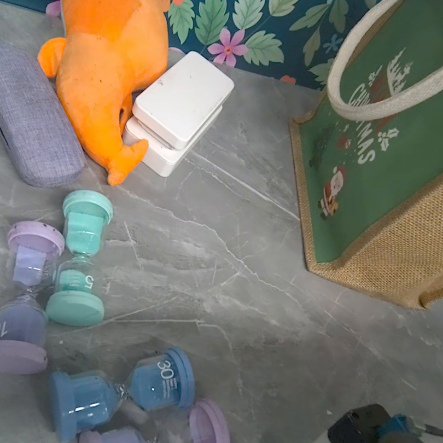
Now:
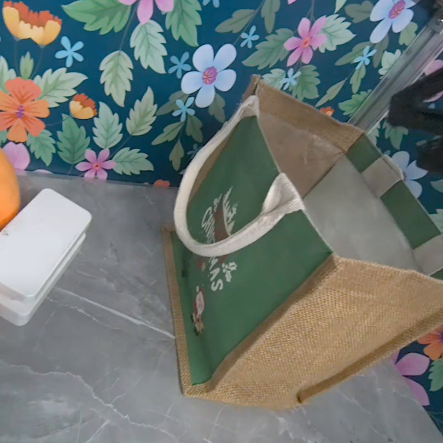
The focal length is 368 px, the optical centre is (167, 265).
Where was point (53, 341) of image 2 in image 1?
[191, 196]
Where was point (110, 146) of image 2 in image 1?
[246, 27]
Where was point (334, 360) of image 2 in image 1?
out of view
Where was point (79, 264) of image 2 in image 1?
[212, 136]
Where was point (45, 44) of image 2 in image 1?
out of view
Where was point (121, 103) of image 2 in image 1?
out of view
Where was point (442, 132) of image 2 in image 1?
moved
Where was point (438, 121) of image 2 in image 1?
moved
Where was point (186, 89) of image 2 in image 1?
out of view
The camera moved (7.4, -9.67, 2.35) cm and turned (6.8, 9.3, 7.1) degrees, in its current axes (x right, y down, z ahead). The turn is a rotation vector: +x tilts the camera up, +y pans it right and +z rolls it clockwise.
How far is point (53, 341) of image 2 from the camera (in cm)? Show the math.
In image 1: (191, 196)
Lens distortion: small, but non-square pixels can throw off triangulation
Depth by eye ≈ 38.9 cm
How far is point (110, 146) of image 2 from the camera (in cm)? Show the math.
In image 1: (246, 27)
Lens distortion: small, but non-square pixels can throw off triangulation
Depth by eye ≈ 55.2 cm
